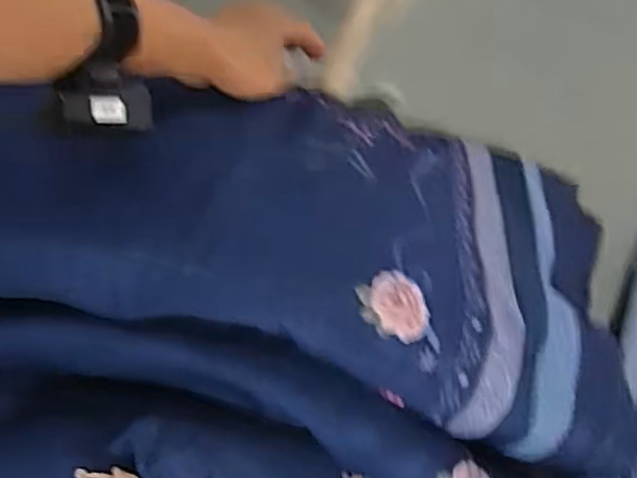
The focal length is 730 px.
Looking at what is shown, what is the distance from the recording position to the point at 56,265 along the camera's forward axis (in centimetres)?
49.7

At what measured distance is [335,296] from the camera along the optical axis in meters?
0.479

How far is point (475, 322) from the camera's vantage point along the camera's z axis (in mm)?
502

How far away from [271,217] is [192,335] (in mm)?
97

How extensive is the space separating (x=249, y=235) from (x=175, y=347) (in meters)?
0.093

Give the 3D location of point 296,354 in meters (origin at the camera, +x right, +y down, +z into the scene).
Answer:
(-0.016, 0.078, 0.484)

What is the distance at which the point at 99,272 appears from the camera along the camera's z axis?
49.5 cm

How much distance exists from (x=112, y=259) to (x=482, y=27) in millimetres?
563

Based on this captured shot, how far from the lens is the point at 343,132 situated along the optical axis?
600 millimetres

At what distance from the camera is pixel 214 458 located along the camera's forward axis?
45.0cm

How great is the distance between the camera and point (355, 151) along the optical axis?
0.582 m

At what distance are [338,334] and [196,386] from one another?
10.7 cm

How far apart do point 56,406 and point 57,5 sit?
0.275 metres

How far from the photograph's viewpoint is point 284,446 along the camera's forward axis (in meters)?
0.481

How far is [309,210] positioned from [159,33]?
6.14 inches

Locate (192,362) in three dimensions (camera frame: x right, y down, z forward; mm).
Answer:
(-87, 85, 491)

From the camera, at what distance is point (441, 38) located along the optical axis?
88.3cm

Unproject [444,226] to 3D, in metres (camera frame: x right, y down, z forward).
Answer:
(0.090, -0.006, 0.565)
